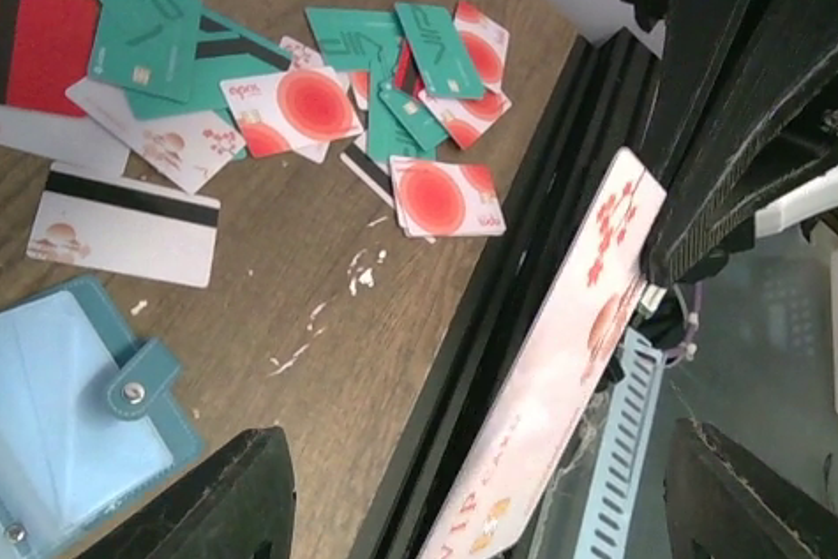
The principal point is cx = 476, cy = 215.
Estimate the camera-relative 3D coordinates of the white VIP card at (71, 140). Units: m. Axes: x right, y down, z forward.
Answer: (-0.214, -0.040, 0.363)
